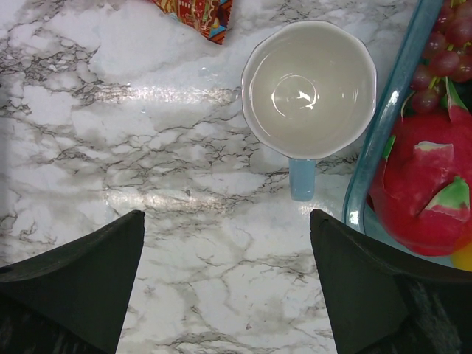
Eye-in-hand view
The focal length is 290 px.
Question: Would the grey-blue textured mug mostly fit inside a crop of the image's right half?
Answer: Yes.

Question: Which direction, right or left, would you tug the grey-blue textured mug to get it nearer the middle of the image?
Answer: Left.

